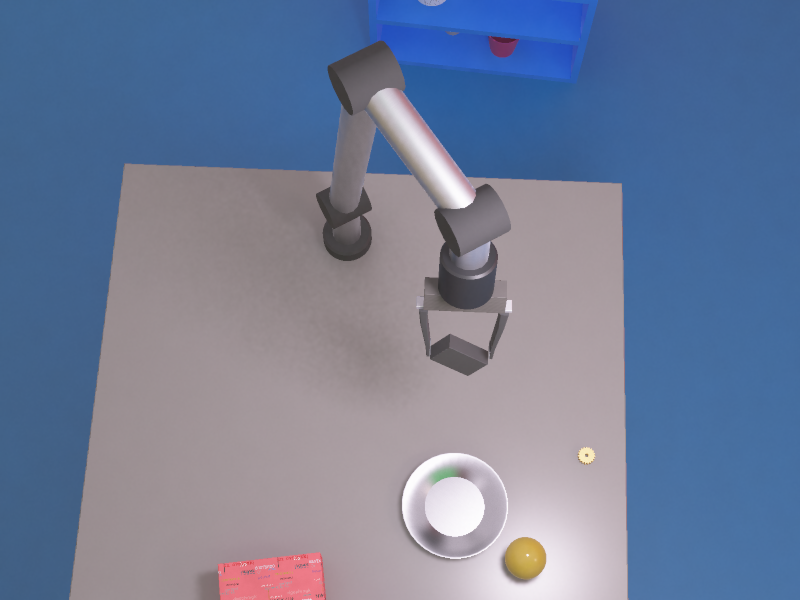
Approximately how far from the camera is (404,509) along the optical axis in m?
2.086

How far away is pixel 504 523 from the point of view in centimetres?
207.7

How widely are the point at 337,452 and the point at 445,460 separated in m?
0.182

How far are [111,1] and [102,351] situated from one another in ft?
4.571

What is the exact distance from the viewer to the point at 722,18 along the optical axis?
10.670ft

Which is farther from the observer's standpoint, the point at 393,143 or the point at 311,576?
the point at 311,576

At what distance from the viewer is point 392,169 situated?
3.114 meters

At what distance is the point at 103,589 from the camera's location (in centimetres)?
206.2

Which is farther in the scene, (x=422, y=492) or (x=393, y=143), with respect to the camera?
(x=422, y=492)

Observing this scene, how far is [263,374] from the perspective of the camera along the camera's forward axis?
7.153 feet

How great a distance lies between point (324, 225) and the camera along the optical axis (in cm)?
223.7

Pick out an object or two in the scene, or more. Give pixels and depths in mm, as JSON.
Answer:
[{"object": "ball", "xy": [525, 558], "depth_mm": 2012}]

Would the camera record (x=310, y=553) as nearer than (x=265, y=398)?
Yes

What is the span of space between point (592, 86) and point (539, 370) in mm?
1225

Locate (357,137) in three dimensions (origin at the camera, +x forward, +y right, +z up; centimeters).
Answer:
(167.2, -5.6, 21.3)

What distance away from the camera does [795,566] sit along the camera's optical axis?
9.178ft

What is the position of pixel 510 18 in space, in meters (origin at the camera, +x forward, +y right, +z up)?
(3.027, 0.262, 0.668)

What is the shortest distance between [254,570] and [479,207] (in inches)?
31.13
